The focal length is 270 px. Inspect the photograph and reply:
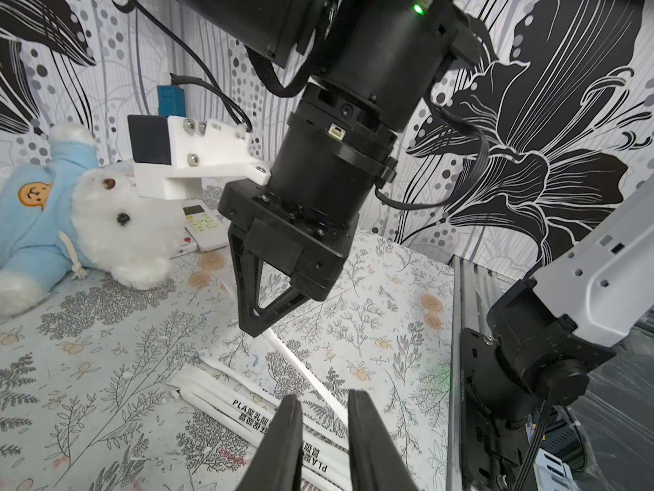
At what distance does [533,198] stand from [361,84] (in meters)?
0.526

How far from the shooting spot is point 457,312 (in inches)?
18.27

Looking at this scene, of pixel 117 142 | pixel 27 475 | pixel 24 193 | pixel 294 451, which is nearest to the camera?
pixel 294 451

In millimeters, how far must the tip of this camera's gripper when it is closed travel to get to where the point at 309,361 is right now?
246

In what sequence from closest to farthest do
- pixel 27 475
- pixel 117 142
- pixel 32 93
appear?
pixel 27 475
pixel 32 93
pixel 117 142

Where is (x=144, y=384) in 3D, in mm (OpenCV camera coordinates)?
(-178, 126, 265)

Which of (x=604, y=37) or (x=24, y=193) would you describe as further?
(x=604, y=37)

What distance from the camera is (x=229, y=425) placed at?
0.253m

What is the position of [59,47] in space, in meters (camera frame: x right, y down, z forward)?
(-0.450, -0.310, 0.457)

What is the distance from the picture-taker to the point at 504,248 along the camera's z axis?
566 mm

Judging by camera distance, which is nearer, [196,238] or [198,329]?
[198,329]

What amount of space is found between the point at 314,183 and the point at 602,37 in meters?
0.528

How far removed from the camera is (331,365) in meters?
0.331

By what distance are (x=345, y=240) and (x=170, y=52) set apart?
0.737 m

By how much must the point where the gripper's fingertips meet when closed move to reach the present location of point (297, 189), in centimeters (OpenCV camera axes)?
(-1.3, -7.8, 4.8)

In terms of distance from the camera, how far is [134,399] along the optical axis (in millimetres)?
252

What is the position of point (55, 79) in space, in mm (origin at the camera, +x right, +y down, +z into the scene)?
(-465, -266, 466)

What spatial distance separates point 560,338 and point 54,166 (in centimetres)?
54.7

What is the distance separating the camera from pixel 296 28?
0.114 metres

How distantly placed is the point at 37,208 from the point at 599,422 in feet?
2.333

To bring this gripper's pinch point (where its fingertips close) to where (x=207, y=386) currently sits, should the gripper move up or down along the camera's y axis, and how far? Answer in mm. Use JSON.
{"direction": "down", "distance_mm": 80}

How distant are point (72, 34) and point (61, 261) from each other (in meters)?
0.414

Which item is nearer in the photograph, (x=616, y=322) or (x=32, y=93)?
(x=616, y=322)

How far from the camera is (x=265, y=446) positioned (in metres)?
0.068

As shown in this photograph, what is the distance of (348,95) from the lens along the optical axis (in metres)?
0.130

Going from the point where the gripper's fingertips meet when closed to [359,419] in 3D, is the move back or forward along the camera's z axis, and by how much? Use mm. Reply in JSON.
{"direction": "back", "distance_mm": 17}

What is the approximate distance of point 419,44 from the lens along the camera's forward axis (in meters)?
0.120
